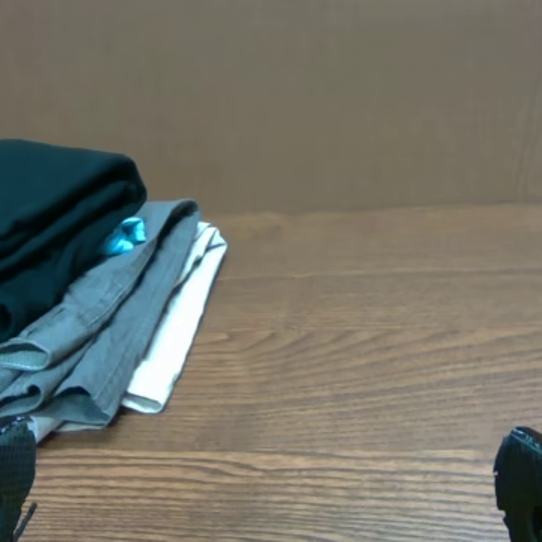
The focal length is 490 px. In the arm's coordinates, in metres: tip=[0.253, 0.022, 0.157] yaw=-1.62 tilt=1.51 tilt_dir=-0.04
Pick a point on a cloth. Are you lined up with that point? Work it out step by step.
Cloth: pixel (85, 344)
Going straight down, the gripper lands: below the image
Gap right in the image ~ -0.131 m
Gap up in the image ~ 0.191 m
Image right, in the arm's axes = (cos(yaw), sin(yaw)) = (cos(-1.62), sin(-1.62)) = (-0.049, -0.999)
Image up, in the arm's axes = (-sin(yaw), cos(yaw)) = (0.999, -0.049)
Move = gap right * image right + gap up * image up = -0.131 * (-0.049, -0.999) + 0.191 * (0.999, -0.049) = (0.197, 0.122) m
New position = tip + move = (0.253, 0.022) + (0.197, 0.122) = (0.450, 0.144) m
Length of the move = sqrt(0.197**2 + 0.122**2) = 0.232 m
Lined up (within 0.02 m)? 0.232 >= 0.02, so no
